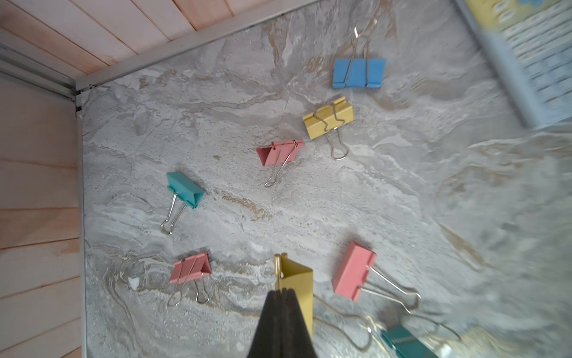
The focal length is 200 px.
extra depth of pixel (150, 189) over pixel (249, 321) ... 0.051 m
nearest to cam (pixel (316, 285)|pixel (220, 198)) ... pixel (316, 285)
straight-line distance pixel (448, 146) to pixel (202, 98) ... 0.296 m
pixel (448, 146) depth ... 0.197 m
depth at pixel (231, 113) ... 0.264 m
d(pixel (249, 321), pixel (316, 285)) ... 0.094 m
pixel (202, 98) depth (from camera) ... 0.278 m
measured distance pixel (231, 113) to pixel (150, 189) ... 0.160 m
